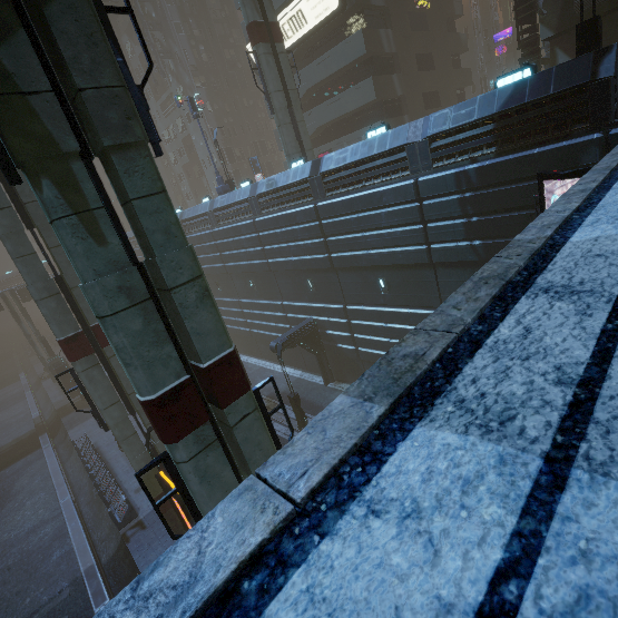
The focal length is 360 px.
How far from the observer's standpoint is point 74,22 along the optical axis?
573 centimetres

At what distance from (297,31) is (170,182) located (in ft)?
126

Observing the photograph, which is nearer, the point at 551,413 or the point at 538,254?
the point at 551,413

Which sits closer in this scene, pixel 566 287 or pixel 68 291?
pixel 566 287

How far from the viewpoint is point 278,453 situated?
1.49 m

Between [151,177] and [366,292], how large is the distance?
14.2 m

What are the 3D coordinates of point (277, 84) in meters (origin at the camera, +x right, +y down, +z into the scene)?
(-1.87, -13.51, 21.33)

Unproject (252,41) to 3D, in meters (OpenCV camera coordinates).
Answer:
(-3.28, -15.44, 20.48)

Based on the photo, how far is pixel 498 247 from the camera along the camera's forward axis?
13.4 metres

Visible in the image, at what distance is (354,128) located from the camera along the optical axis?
29.9 metres

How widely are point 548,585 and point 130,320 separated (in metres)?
6.89

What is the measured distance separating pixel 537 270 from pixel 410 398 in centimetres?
161

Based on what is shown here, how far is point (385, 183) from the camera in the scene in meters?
16.0

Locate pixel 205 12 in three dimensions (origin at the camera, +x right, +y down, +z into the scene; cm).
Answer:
(-1332, -3809, 4553)

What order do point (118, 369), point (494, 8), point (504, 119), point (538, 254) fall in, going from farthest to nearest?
1. point (494, 8)
2. point (118, 369)
3. point (504, 119)
4. point (538, 254)

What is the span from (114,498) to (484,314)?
23.6m

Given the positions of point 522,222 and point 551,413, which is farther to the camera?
point 522,222

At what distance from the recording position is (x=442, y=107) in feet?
107

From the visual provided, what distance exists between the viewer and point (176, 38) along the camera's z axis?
141ft

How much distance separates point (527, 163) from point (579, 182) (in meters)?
8.71

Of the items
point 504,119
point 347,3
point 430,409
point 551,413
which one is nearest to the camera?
point 551,413

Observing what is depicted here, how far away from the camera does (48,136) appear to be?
5.59 meters

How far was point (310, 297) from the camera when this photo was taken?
75.9ft
